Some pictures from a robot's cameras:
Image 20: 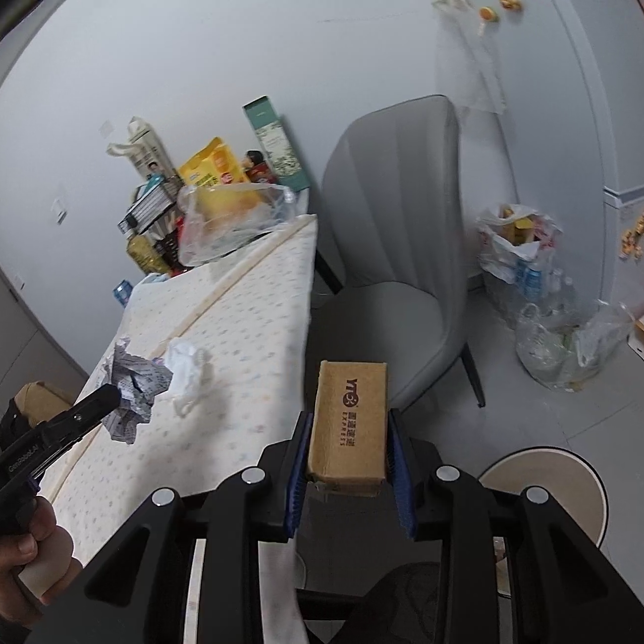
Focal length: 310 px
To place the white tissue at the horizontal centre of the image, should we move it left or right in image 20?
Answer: Right.
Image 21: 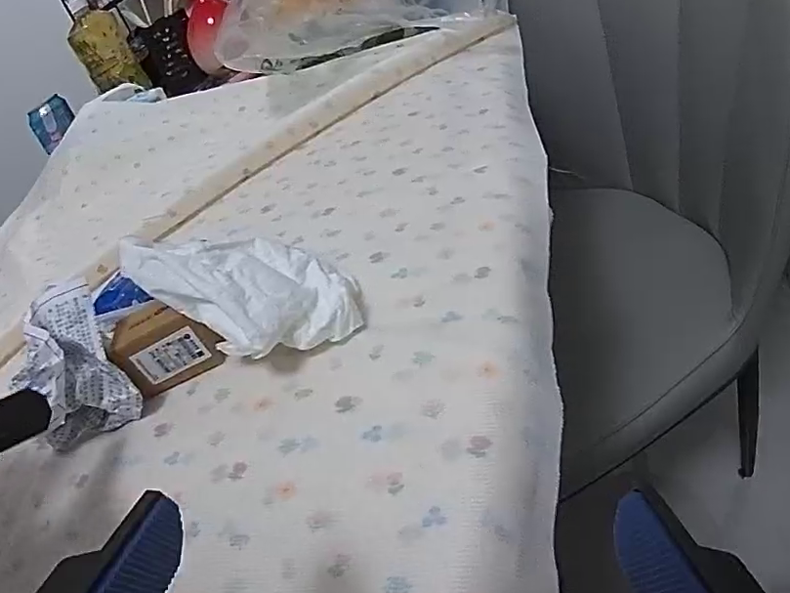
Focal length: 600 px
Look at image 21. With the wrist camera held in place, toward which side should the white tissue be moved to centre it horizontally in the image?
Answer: Right.
